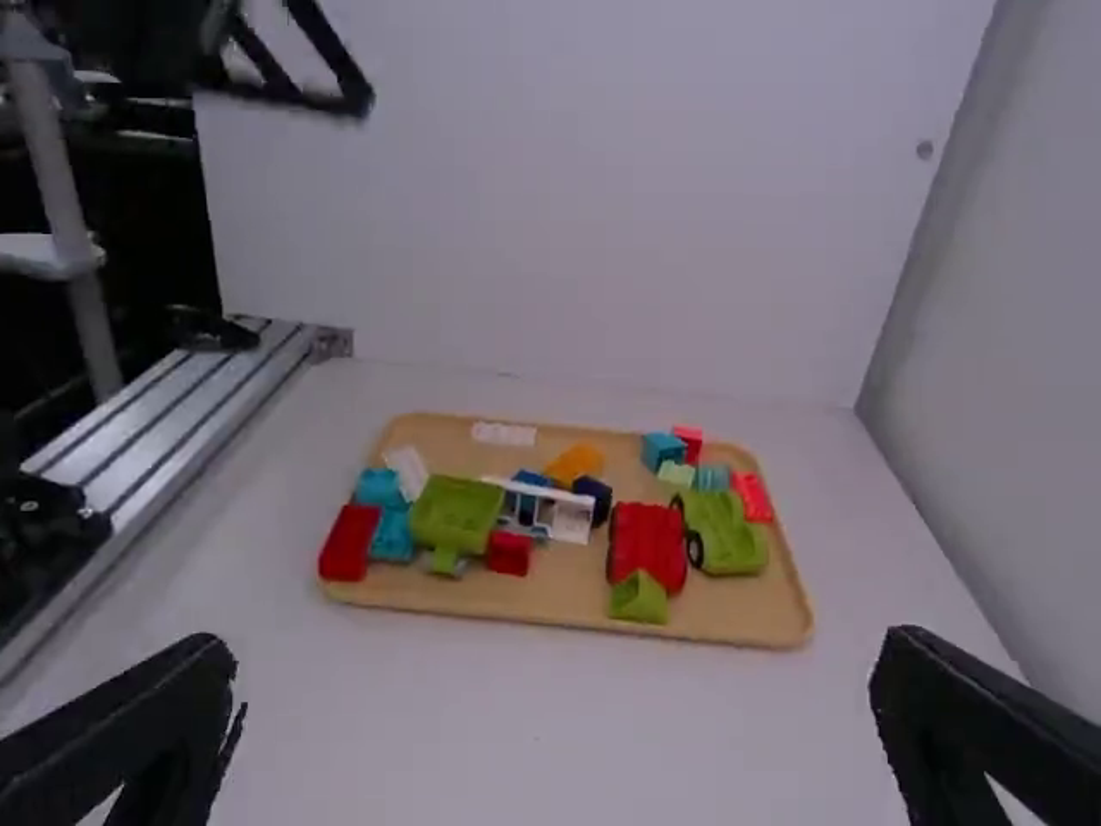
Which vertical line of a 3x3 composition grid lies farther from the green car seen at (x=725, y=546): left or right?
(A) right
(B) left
B
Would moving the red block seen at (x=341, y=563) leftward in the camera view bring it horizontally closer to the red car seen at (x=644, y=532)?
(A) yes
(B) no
B
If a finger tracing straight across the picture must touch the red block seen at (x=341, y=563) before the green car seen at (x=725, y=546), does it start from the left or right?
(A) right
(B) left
B
